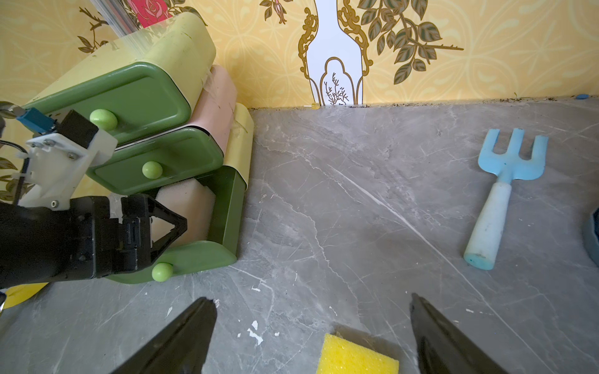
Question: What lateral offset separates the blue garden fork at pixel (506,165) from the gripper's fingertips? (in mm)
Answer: right 249mm

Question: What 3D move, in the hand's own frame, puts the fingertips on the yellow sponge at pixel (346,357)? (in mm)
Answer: right 37mm, down 136mm, forward 50mm

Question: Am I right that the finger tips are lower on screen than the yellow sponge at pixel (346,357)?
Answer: no

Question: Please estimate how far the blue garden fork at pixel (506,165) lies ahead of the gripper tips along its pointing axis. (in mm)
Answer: 187mm

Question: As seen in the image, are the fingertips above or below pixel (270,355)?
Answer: above

